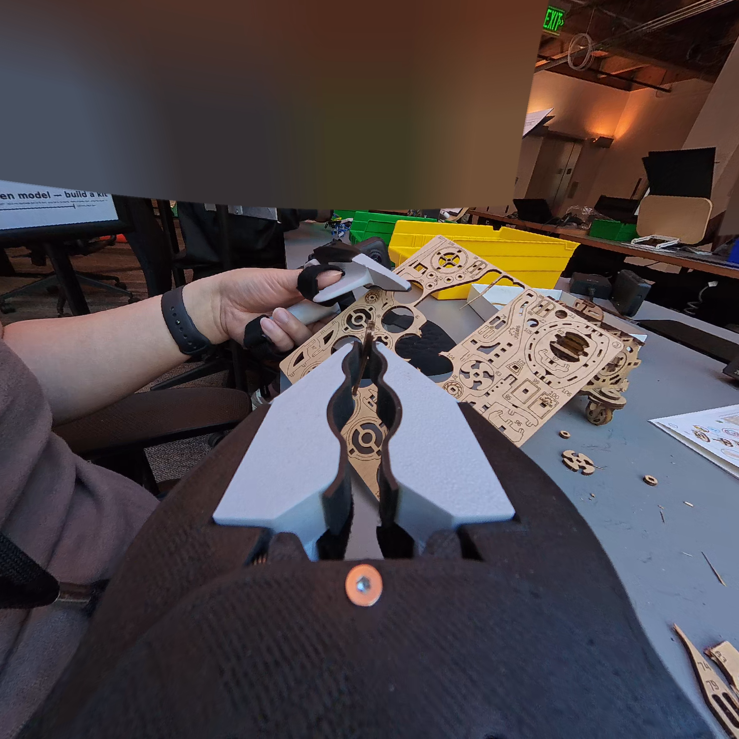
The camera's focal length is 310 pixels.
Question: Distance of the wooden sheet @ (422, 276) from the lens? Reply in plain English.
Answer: The camera is 10.2in from the wooden sheet @ (422, 276).

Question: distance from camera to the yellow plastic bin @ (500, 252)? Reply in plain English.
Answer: That's 20.6in.

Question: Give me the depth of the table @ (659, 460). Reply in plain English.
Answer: Approximately 9.7in.

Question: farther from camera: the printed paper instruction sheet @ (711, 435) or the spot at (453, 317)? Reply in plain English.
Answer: Probably the spot at (453, 317).

